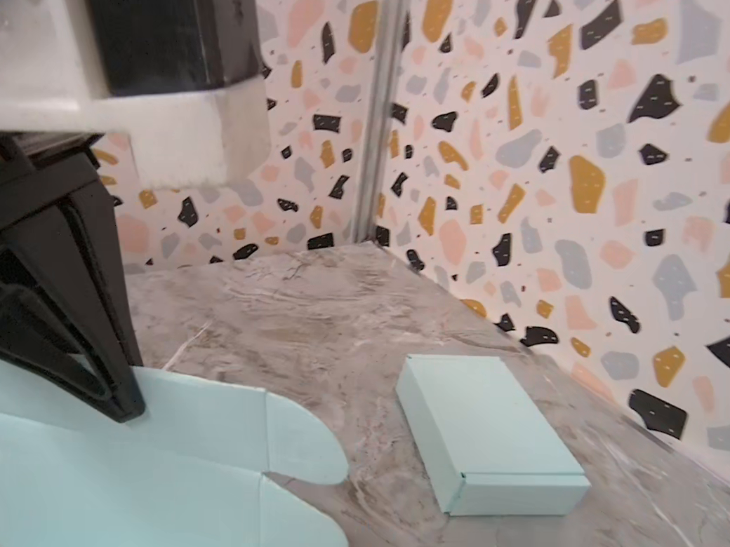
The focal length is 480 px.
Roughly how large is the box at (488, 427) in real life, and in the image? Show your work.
Actual size ~ 15.0 cm
Edge pixels: (461, 356), (521, 514)
Size in the image = sqrt((521 - 461)**2 + (514 - 356)**2) = 169 px
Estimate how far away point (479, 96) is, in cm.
63.1
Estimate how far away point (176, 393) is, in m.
0.18
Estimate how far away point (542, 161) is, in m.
0.57
